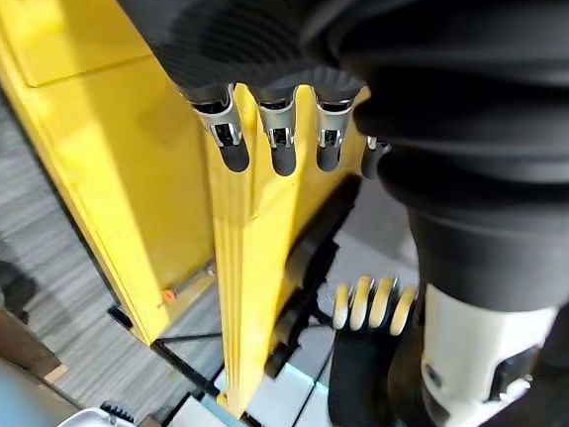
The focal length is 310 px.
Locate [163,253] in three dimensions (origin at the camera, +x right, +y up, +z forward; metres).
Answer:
(-0.302, -0.101, 0.793)

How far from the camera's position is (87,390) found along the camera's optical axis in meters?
1.093

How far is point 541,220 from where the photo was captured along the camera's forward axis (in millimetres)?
51

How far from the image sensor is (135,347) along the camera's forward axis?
3.970 ft

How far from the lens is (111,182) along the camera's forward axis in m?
0.567

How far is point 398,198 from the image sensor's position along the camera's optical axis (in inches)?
2.75

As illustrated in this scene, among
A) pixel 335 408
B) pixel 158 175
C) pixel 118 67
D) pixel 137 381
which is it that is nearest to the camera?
pixel 335 408

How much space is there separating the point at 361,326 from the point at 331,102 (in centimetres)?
18.2

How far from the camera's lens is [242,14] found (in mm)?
67

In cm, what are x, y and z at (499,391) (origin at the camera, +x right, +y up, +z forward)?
(6.1, -5.1, 8.3)

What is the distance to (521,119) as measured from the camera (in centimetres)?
4.5

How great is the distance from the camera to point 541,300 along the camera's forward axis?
2.53 inches

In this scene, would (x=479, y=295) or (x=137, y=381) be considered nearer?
(x=479, y=295)

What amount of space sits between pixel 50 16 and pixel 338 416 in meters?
0.515

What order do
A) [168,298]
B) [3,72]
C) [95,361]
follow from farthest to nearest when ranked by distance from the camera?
[95,361], [168,298], [3,72]

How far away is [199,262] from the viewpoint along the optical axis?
0.962 metres

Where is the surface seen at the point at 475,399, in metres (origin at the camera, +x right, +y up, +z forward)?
(0.057, -0.055, 0.087)

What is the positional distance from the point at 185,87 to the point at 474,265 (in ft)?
0.305

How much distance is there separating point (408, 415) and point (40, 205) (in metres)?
0.795

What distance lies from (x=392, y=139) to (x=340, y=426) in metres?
0.234

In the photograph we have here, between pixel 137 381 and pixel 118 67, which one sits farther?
pixel 137 381

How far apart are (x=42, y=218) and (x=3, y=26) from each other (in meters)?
0.472
